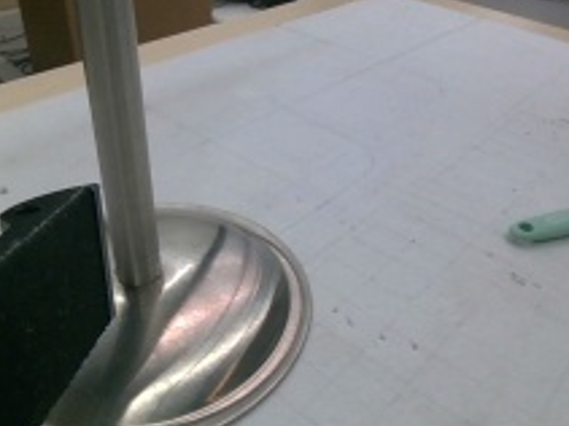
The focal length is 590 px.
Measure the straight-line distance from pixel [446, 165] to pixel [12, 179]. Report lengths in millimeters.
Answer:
268
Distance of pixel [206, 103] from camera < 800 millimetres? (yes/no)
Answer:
Yes
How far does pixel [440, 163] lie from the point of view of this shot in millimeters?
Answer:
384
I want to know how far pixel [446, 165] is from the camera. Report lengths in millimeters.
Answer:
382
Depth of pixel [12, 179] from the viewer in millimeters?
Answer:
354
